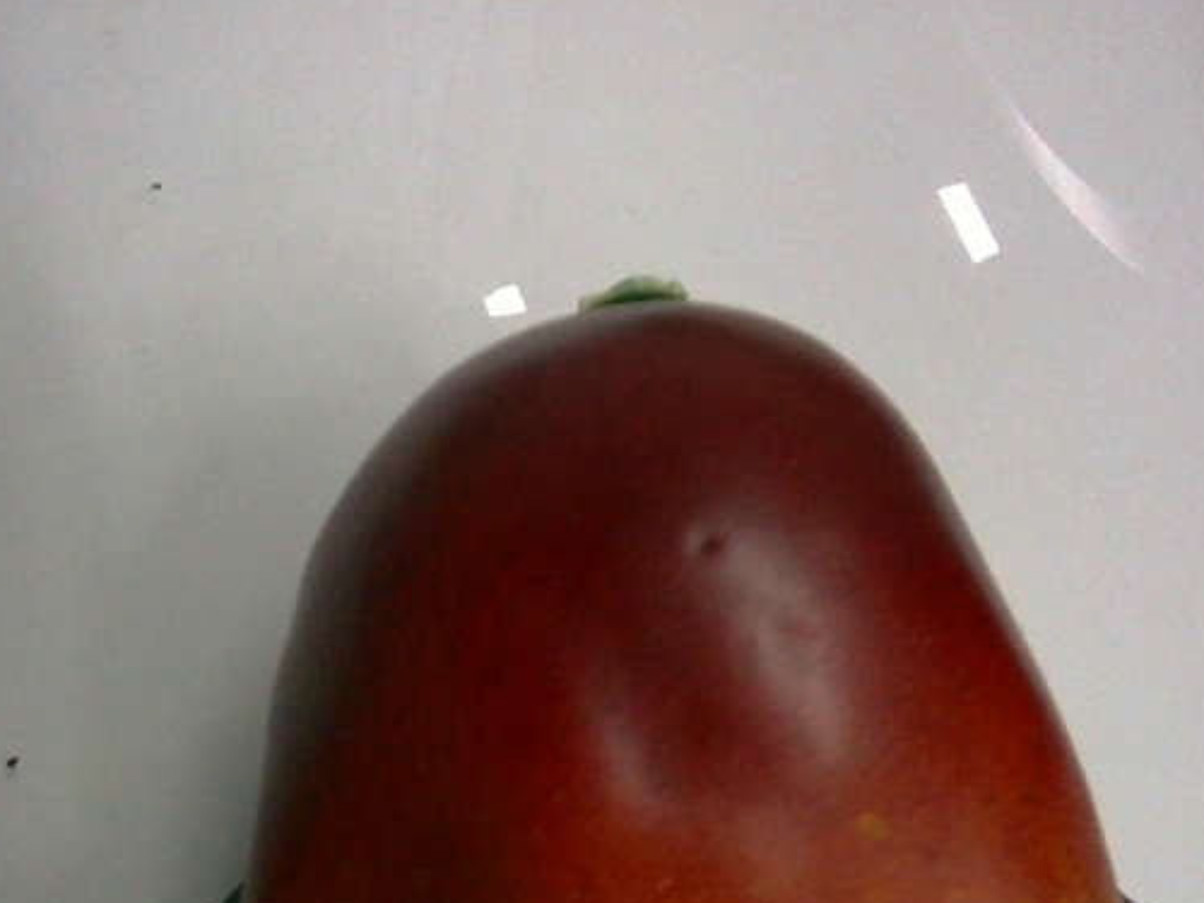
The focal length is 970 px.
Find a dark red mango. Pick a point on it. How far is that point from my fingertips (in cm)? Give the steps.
Where the fingertips would meet: at (636, 812), depth ≈ 10.0 cm
Dark red mango: at (680, 834), depth ≈ 5.9 cm
Ahead = object depth - fingertip depth = 5.9 - 10.0 = -4.1 cm
Right of the fingertips ≈ -0.1 cm
Down from the fingertips ≈ -0.8 cm
Straight-line distance = √(ahead² + right² + down²) = √((-4.1)² + (-0.1)² + (-0.8)²) = 4.2 cm
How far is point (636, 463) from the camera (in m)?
0.066
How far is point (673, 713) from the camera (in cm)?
6.1
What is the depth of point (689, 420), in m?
0.068
